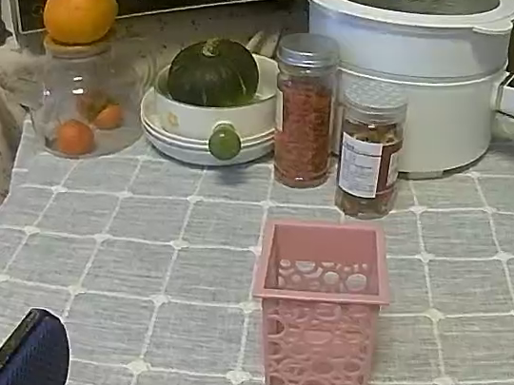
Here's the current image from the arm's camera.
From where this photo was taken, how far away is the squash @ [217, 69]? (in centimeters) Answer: 61.6 cm
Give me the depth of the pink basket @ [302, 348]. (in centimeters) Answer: 35.0 cm
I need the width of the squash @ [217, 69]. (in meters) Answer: 0.098 m
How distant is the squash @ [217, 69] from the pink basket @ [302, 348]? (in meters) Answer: 0.352 m
